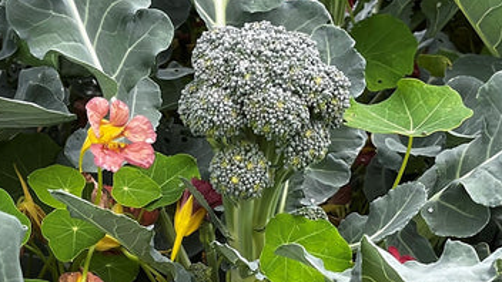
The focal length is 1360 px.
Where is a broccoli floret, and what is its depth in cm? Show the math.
Position in the image: (261, 103)
Edge pixels: (254, 195), (268, 22)
Span in the image = sqrt((268 - 254)^2 + (195 - 22)^2) = 174 px
Physical span ≈ 10.1 cm
Distance from the camera = focal length * physical span / span in the image = 1360 * 10.1 / 174 = 78.9 cm
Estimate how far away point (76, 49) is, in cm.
86.0
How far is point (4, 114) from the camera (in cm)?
82.2
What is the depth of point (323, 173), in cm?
88.9
